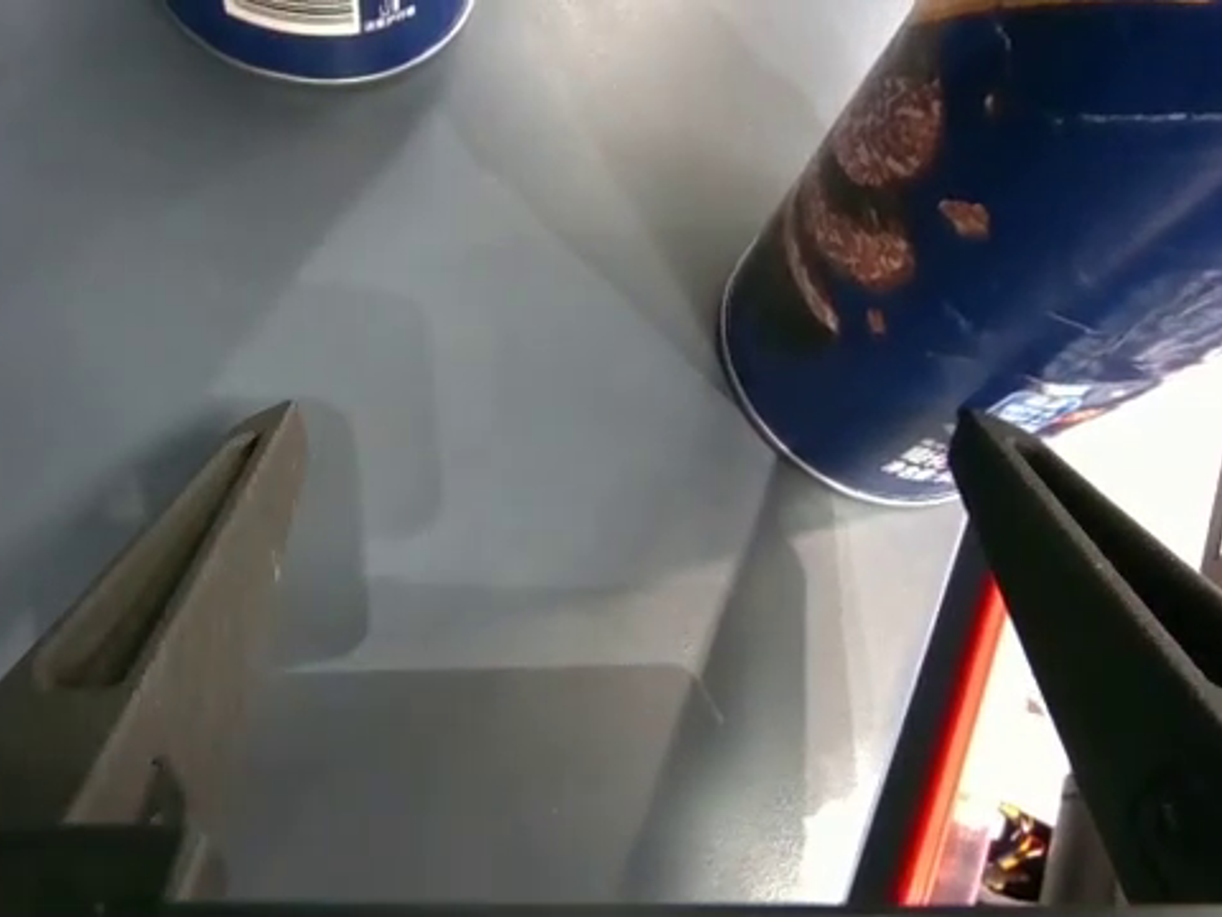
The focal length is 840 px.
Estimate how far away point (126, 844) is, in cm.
6.4
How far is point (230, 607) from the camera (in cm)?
9.7
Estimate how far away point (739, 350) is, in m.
0.152
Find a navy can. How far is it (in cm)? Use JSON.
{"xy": [337, 42], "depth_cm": 15.6}
